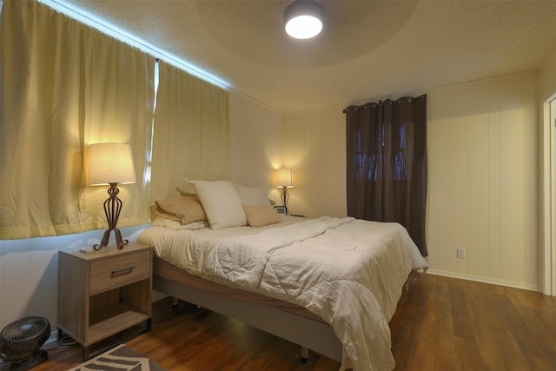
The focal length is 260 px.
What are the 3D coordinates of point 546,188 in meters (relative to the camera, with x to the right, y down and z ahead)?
(2.79, 0.03, 2.67)

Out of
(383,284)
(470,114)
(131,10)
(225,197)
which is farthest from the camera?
(470,114)

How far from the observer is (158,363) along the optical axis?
5.29ft

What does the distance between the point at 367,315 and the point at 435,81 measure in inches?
122

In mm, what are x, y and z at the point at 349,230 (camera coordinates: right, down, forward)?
(639, 403, 2293)

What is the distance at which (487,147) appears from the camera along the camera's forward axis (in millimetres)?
3066

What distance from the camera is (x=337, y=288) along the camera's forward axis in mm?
1270

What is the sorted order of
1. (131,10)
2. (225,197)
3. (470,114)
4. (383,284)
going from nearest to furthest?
(383,284), (131,10), (225,197), (470,114)

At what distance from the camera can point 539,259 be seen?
9.18 feet

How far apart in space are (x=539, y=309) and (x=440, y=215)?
126cm

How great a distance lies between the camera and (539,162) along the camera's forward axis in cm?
277

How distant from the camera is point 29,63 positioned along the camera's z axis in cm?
167

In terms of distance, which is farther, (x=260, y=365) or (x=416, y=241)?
(x=416, y=241)

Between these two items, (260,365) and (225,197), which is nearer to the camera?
(260,365)

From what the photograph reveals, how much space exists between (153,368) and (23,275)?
108 centimetres

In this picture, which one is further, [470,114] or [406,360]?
[470,114]

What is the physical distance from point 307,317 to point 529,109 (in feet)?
11.2

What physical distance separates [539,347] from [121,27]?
157 inches

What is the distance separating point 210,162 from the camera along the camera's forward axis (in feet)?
10.0

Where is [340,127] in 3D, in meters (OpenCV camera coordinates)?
(0.99, -0.91, 4.04)

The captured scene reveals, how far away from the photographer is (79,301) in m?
1.66

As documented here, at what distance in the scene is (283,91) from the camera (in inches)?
139

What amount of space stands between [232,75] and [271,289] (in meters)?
2.50
